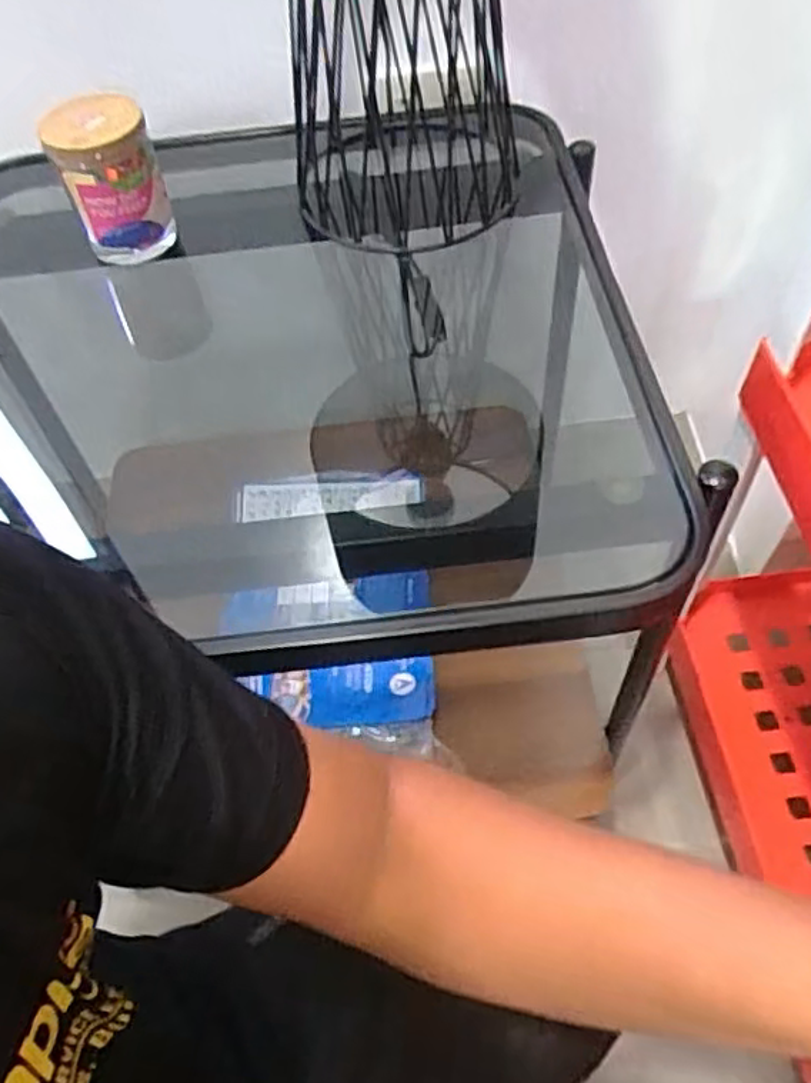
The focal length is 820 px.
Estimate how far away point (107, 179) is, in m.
0.565
